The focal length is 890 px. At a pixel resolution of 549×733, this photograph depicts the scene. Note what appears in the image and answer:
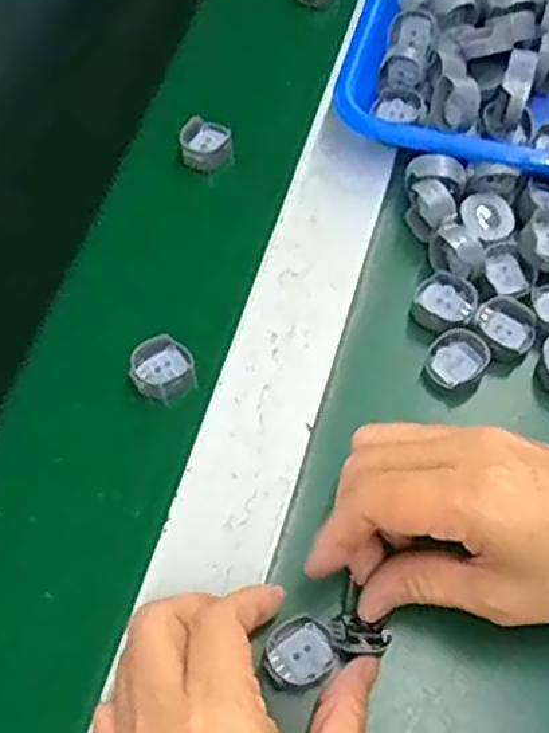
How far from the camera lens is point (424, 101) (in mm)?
478

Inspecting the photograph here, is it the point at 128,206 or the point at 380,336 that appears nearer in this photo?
the point at 380,336

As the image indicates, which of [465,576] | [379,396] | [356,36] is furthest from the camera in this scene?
[356,36]

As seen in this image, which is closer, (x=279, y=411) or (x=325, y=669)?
(x=325, y=669)

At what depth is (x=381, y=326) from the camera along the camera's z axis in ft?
1.403

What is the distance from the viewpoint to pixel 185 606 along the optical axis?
0.321 m

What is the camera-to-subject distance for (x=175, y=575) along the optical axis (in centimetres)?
36.0

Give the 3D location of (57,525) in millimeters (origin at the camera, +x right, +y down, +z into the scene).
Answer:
(-95, 70, 386)

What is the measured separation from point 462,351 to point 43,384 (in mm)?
198

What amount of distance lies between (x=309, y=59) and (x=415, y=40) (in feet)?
0.264

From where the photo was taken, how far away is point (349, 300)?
431 millimetres

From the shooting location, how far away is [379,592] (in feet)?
1.098

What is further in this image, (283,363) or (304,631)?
(283,363)

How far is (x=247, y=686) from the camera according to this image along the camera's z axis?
0.919ft

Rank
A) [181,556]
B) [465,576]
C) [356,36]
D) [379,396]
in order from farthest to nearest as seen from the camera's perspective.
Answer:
1. [356,36]
2. [379,396]
3. [181,556]
4. [465,576]

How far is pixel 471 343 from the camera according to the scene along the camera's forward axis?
16.03 inches

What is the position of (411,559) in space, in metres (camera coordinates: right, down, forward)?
(0.052, 0.073, 0.330)

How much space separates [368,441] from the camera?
0.346 meters

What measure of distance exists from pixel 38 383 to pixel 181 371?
0.231 ft

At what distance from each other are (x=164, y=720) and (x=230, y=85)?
0.365m

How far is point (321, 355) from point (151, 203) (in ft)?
0.462

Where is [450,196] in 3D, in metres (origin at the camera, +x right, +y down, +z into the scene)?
(0.084, -0.081, 0.433)

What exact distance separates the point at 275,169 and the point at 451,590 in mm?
269
